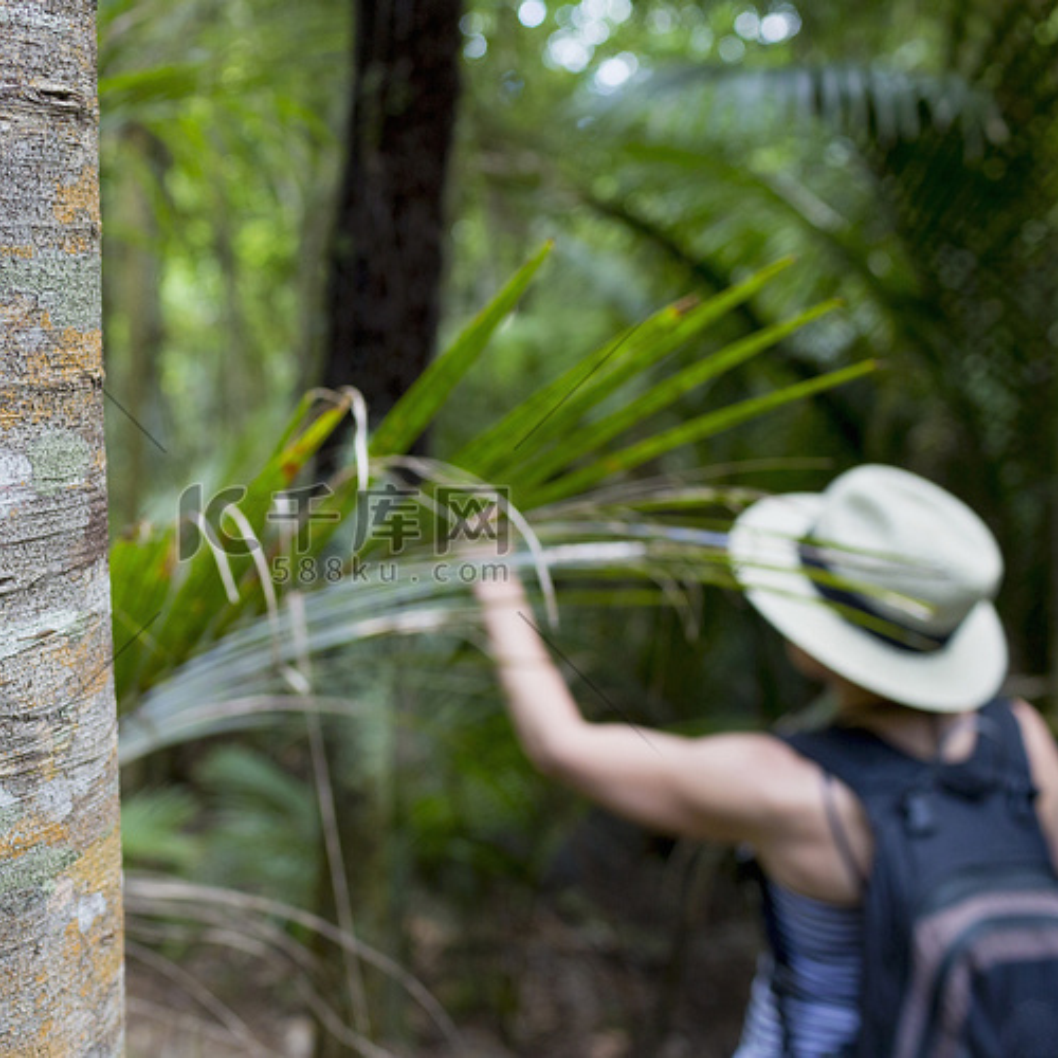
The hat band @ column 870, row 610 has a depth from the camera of 136.3 centimetres.
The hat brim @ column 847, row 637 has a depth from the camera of 140.8 centimetres.
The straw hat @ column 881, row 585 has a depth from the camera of 130.9 centimetres.
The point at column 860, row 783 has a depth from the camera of 135.5 centimetres.
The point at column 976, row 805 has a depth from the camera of 133.6 centimetres.
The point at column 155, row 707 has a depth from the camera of 110.4 centimetres.
